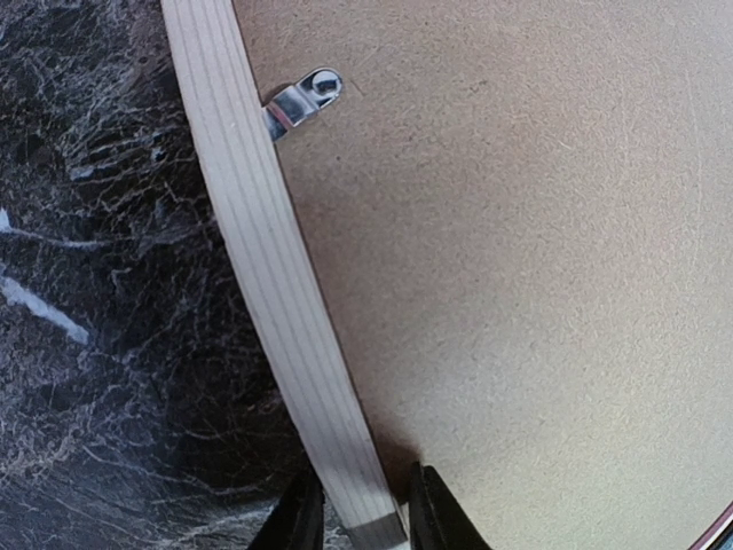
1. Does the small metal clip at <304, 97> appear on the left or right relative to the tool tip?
left
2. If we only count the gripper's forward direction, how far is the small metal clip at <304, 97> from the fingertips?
0.031 m
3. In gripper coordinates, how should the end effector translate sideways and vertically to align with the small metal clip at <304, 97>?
left by 0.015 m; up by 0.090 m
